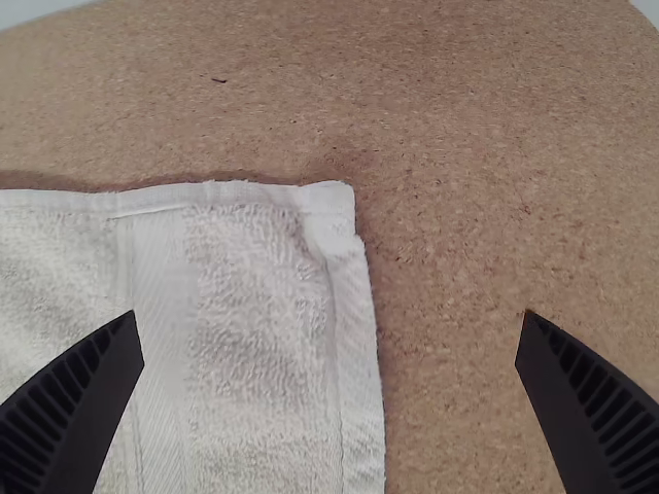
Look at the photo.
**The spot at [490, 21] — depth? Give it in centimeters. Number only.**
19

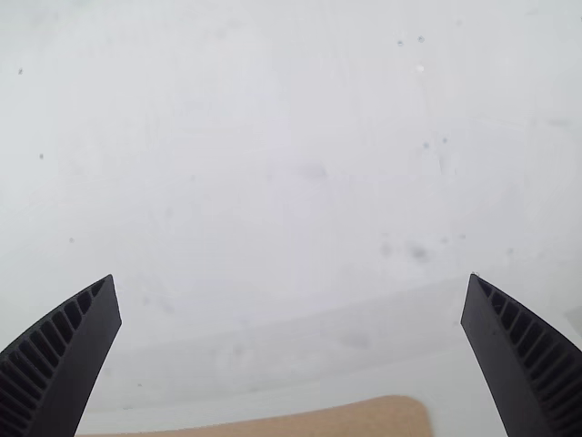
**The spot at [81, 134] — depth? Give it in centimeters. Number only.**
67

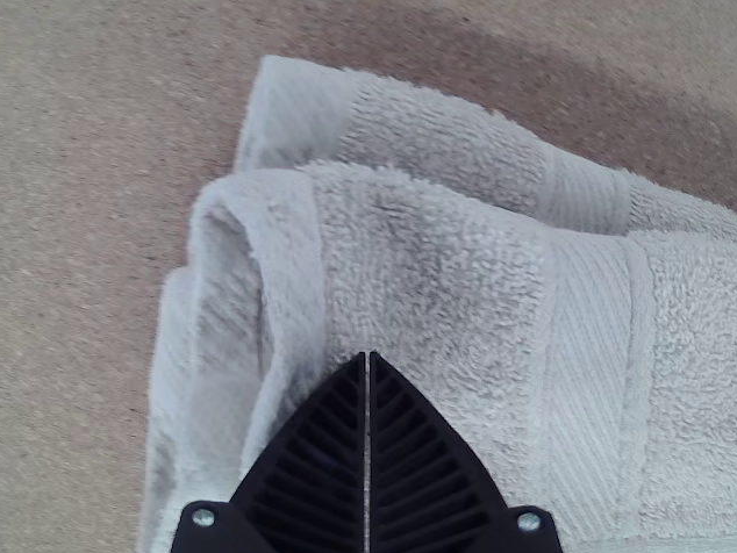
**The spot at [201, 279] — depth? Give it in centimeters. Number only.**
13

